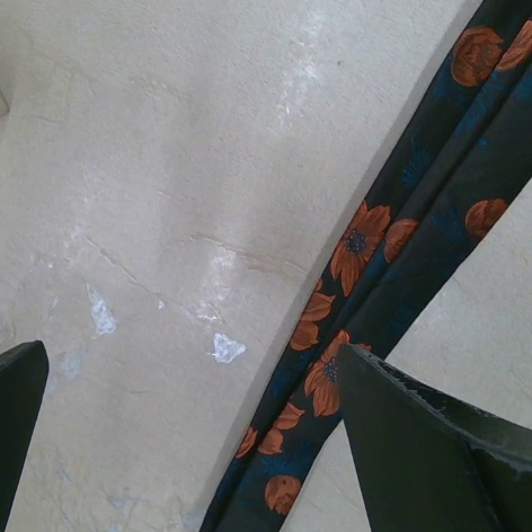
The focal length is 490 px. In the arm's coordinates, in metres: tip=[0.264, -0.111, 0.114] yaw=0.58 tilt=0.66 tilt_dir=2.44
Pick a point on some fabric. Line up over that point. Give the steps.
Fabric: pixel (531, 61)
Where the gripper would land: (241, 278)
Gap right in the image ≈ 0.121 m
Gap up in the image ≈ 0.100 m
Image right, in the arm's axes = (cos(yaw), sin(yaw)) = (cos(0.58), sin(0.58)) = (0.836, 0.548)
Image up, in the arm's axes = (-sin(yaw), cos(yaw)) = (-0.548, 0.836)
Move = gap right × image right + gap up × image up = 0.121 × (0.836, 0.548) + 0.100 × (-0.548, 0.836) = (0.046, 0.150) m
New position = tip + move = (0.264, -0.111) + (0.046, 0.150) = (0.310, 0.039) m
Length of the move = √(0.046² + 0.150²) = 0.157 m
Lined up already (within 0.02 m)? 0.157 ≥ 0.02, so no
